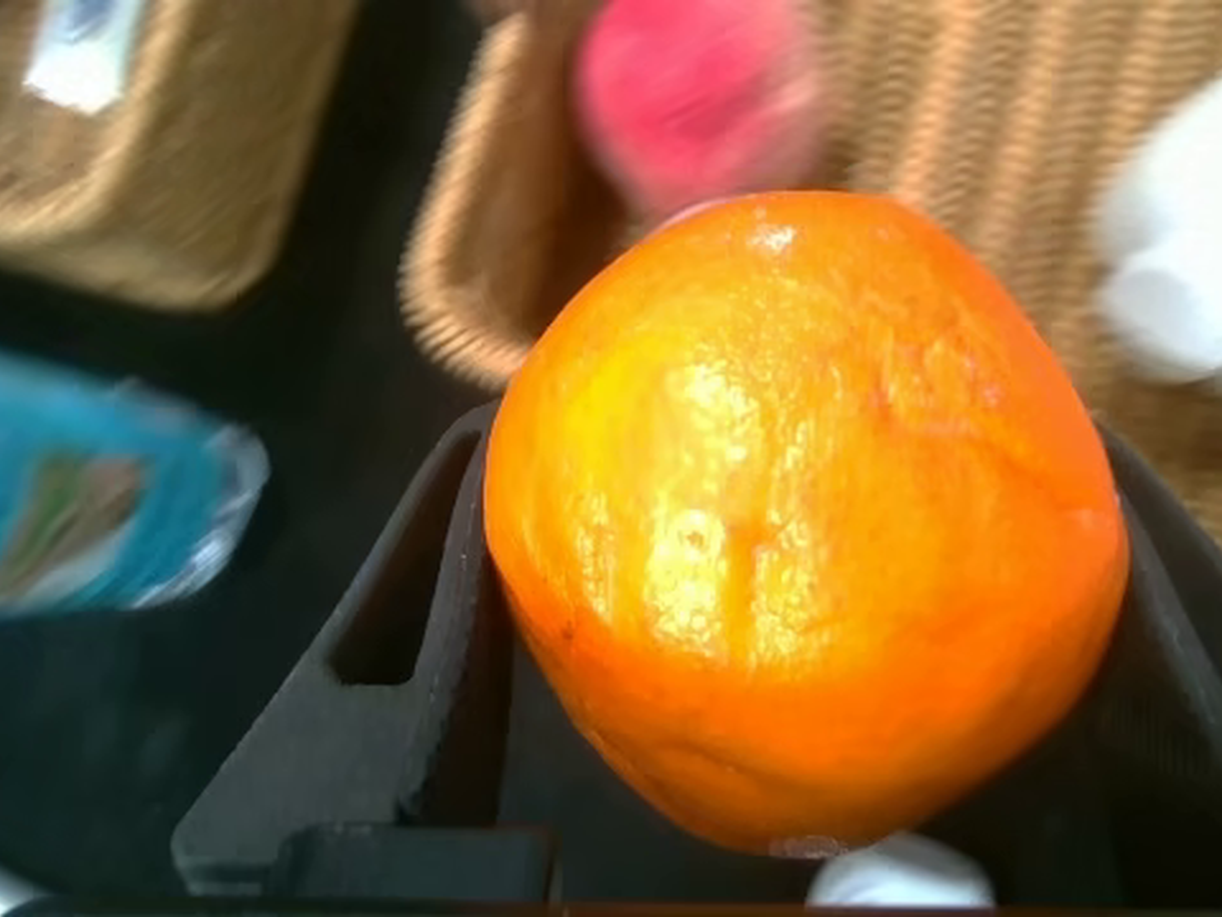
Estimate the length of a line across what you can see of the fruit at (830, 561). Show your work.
True span ≈ 6.7 cm
Opposite edges: (617, 260), (983, 778)
Span in pixels = √((983 - 617)² + (778 - 260)²) = 634 px
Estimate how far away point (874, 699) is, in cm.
7.4
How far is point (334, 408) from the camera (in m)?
0.266
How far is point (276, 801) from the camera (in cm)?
6.8
